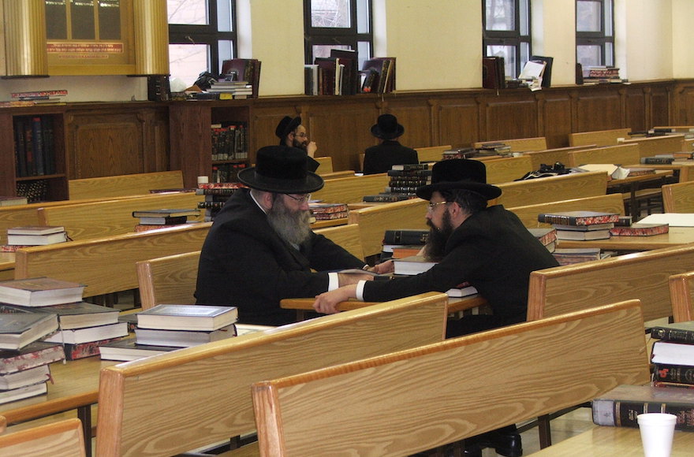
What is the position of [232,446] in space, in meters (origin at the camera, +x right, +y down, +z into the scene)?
(-0.40, 0.76, 3.81)

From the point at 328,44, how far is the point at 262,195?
7.41 meters

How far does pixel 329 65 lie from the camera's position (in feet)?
35.8

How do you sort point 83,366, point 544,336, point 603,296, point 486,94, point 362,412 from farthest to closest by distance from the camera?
1. point 486,94
2. point 603,296
3. point 83,366
4. point 544,336
5. point 362,412

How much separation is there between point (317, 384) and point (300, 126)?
7.69m

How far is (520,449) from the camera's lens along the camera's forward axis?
4.18 m

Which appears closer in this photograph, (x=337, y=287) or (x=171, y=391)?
(x=171, y=391)

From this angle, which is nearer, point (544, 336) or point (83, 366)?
point (544, 336)

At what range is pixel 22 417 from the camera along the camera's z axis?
7.77ft

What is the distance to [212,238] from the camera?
13.3 feet

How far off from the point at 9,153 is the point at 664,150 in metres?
6.86

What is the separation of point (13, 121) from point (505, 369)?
6.58 meters

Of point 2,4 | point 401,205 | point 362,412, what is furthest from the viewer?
point 2,4

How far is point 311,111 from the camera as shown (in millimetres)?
10836

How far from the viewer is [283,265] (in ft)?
13.9

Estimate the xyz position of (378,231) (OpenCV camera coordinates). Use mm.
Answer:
(164, 14, 5637)

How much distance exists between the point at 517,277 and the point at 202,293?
1.12 metres

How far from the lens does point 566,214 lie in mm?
5039

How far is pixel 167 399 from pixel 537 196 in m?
4.93

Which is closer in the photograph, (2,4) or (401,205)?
(401,205)

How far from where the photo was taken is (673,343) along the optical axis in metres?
2.04

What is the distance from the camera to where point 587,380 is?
252cm

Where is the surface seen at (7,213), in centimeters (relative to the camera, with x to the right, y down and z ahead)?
(-182, -8, 589)
